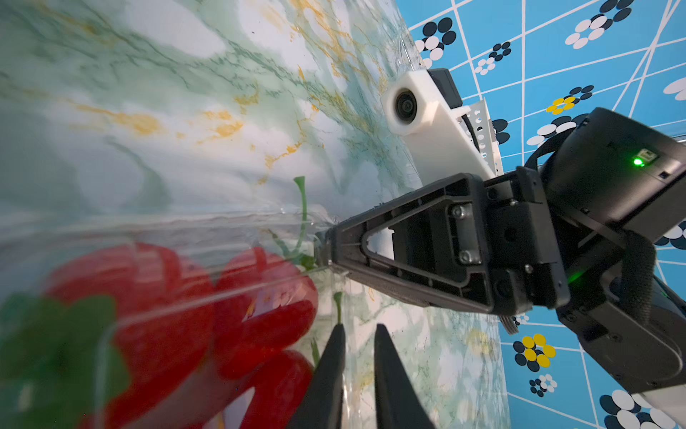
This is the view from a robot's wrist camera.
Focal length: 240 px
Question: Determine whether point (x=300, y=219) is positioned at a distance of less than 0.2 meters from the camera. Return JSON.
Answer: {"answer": true}

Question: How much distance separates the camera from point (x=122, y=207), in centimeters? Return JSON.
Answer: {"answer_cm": 8.1}

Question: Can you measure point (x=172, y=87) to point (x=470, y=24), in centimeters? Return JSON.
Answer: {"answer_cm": 49.0}

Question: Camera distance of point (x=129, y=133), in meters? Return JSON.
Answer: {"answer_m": 0.085}

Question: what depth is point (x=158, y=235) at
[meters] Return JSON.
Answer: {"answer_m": 0.087}

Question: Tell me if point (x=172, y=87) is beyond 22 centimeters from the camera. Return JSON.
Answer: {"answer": false}

